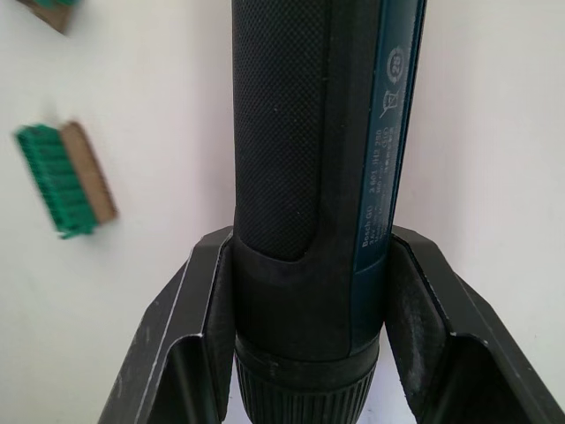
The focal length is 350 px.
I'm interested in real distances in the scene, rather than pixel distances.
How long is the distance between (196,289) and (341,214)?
0.031 metres

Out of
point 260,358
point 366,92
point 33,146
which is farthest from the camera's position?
point 33,146

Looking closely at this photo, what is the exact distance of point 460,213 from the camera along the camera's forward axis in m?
0.116

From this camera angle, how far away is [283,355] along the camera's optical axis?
77 mm

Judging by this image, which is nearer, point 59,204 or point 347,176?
point 347,176

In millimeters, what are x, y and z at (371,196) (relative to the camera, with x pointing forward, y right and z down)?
(65, 17, -3)

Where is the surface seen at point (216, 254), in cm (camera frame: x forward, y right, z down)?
(7.6, -1.4, 1.0)

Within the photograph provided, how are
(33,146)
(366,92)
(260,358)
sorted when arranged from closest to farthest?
(366,92) < (260,358) < (33,146)

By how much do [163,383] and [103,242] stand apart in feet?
0.413

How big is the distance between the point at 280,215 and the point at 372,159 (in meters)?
0.020

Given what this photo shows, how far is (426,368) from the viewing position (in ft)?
0.207

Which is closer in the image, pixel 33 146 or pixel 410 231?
pixel 410 231

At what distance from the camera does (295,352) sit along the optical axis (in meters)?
0.076

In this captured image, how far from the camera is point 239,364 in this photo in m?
0.088

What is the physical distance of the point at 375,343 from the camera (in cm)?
8.3

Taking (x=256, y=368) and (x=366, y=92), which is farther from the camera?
(x=256, y=368)

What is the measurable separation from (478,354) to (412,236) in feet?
0.095

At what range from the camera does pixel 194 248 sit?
78mm

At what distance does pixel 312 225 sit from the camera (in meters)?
0.065

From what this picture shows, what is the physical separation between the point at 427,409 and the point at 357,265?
0.030 meters

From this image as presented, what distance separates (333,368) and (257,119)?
0.183 feet

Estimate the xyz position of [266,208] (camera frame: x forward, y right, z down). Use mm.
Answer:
(68, -3, 0)

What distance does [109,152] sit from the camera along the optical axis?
0.153 m
